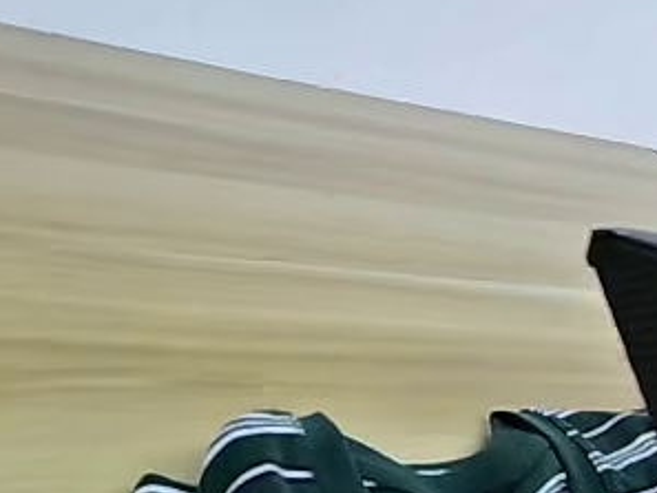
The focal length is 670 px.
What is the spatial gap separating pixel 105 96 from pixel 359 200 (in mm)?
223

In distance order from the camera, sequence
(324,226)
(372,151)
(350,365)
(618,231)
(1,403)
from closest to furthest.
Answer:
(618,231) < (1,403) < (350,365) < (324,226) < (372,151)

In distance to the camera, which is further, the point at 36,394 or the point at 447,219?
the point at 447,219

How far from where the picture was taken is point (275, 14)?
63.3 centimetres

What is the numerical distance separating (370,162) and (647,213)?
30.9 cm

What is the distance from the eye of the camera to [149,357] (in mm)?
293

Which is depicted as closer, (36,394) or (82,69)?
(36,394)

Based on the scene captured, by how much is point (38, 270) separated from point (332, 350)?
0.154 m

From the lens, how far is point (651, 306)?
89 millimetres

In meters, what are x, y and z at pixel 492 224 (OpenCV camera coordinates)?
(0.128, -0.018, 0.570)

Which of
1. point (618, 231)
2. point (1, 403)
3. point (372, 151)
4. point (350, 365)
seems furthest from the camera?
point (372, 151)

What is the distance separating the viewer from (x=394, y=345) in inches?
14.54

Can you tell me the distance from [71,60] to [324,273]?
315 mm

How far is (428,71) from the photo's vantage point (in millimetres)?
737

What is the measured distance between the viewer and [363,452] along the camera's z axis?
0.274 metres

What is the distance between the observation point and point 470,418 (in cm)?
33.7

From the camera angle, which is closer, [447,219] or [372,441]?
[372,441]

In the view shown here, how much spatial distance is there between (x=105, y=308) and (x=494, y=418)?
0.628 ft

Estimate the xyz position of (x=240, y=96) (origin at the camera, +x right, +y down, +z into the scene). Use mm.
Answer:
(-84, -144, 630)

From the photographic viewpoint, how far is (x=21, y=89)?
1.568ft

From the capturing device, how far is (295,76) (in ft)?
2.241

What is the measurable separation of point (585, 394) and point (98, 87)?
0.409 metres

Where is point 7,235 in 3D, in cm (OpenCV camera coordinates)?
(-16.7, -0.5, 32.8)
